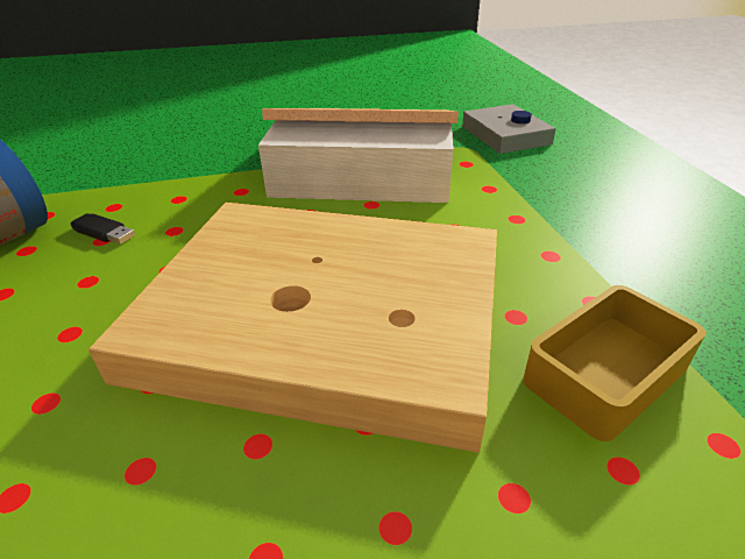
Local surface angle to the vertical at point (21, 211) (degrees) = 12
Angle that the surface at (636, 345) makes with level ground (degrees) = 0
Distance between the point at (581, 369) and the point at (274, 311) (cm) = 14
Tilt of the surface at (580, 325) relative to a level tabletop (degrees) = 90
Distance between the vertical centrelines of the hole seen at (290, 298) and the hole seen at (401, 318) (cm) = 6
